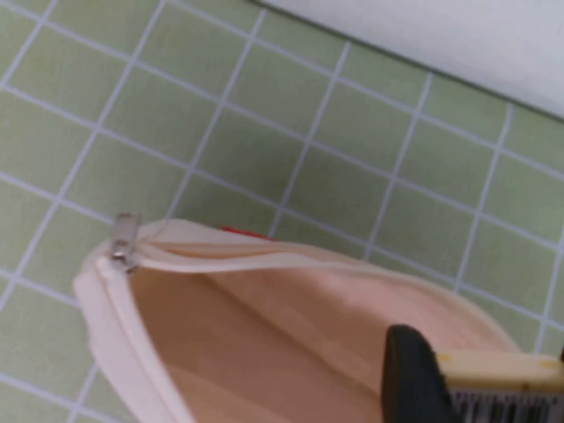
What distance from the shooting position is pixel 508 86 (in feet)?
1.049

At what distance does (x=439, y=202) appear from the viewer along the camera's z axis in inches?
11.80

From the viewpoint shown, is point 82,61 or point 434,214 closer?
point 82,61

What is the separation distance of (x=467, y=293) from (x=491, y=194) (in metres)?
0.062

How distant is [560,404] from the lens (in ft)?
0.381

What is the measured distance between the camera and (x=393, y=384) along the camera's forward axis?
0.089 metres

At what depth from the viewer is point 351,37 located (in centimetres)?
30.4

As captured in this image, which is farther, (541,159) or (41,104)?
(541,159)

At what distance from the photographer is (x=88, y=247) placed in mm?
247

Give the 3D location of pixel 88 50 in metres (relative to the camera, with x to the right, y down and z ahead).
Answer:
(-0.090, -0.081, 0.260)

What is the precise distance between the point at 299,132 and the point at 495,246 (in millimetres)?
128

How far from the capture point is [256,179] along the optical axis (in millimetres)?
275

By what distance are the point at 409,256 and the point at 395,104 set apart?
88 mm

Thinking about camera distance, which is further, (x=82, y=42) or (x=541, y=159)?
(x=541, y=159)

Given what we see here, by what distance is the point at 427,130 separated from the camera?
31.1 centimetres

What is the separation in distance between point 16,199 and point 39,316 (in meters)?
0.053

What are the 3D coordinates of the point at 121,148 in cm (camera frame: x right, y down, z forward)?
(-7.5, -3.4, 26.0)

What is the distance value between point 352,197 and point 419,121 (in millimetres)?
65

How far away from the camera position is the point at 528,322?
29.0 centimetres

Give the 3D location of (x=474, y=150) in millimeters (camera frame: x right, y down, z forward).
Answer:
(118, -40, 315)
